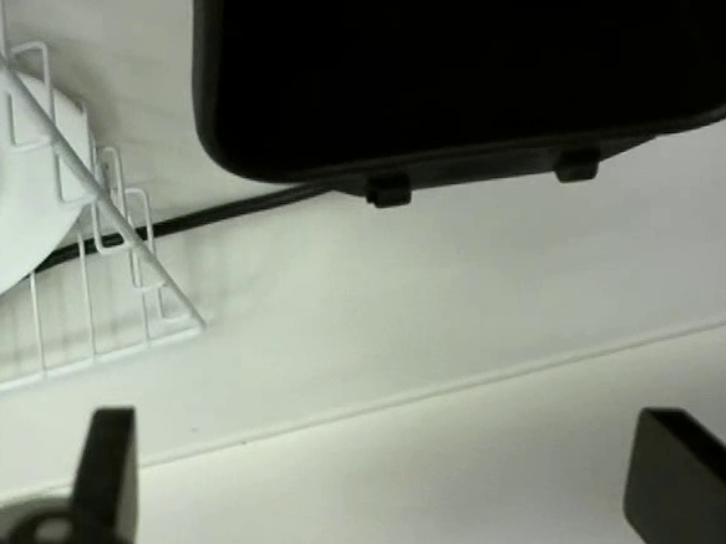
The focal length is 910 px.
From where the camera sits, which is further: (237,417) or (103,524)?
(237,417)

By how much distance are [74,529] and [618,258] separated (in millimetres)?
488

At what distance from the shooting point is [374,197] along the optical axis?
30.5 cm

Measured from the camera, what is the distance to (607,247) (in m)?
0.563

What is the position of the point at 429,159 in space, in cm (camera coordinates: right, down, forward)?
(2.0, -3.5, 30.1)

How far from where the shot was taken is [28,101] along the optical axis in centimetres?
31.8

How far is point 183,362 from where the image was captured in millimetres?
557

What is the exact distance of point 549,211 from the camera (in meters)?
0.570

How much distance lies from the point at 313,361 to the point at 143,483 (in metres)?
0.127

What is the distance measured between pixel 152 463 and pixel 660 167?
347mm

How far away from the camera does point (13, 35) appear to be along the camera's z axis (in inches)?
16.36

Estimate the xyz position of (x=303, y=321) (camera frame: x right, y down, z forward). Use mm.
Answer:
(-37, 31, 560)

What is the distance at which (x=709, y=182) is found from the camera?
572mm

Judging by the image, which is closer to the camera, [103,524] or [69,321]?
[103,524]

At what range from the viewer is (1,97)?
0.423 metres

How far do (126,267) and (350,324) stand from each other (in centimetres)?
14.8

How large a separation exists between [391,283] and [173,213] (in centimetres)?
14.3

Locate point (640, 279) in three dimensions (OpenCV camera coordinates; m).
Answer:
(0.155, 0.006, 0.557)

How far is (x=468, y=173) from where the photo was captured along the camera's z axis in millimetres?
321

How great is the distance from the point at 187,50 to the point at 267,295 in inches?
6.70
